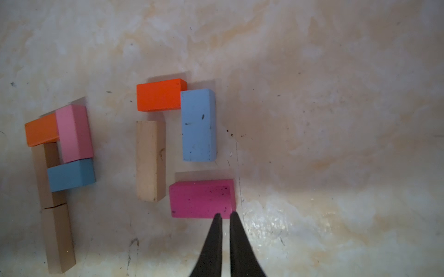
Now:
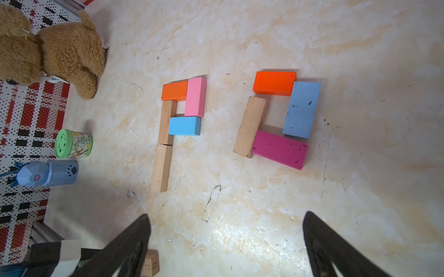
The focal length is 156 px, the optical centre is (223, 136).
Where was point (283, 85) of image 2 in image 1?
[170, 98]
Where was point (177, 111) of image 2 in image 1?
[60, 156]
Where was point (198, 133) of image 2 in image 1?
[94, 180]
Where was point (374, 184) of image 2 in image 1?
[288, 193]
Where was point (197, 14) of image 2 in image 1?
[48, 12]
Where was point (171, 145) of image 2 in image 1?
[62, 204]
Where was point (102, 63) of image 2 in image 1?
out of view
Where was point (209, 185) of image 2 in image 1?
[124, 241]
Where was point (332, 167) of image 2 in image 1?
[246, 185]
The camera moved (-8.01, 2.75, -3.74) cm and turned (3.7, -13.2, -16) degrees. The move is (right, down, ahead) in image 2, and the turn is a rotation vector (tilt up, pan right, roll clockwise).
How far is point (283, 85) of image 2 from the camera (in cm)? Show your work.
Match in image 1: (170, 98)
Lens distortion: small
Without the rotation = (170, 98) rotated by (-3.7, 13.2, 16) degrees = (218, 102)
Shift in x = 218 - 283 = -65 px
Pixels from centre = 218 - 223 = -5 px
Depth = (focal length · move right - pixels from centre · move ahead) / shift = (156 · (-8.01) - (-5) · (-3.74)) / (-65) = (-1249.56 - 18.7) / (-65) = -1268.26 / (-65) = 19.5 cm
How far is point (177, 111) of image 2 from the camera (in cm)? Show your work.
Match in image 1: (60, 156)
Lens distortion: small
Without the rotation = (60, 156) rotated by (-3.7, 13.2, 16) degrees = (120, 128)
Shift in x = 120 - 177 = -57 px
Pixels from centre = 120 - 223 = -103 px
Depth = (focal length · move right - pixels from centre · move ahead) / shift = (156 · (-8.01) - (-103) · (-3.74)) / (-57) = (-1249.56 - 385.22) / (-57) = -1634.78 / (-57) = 28.7 cm
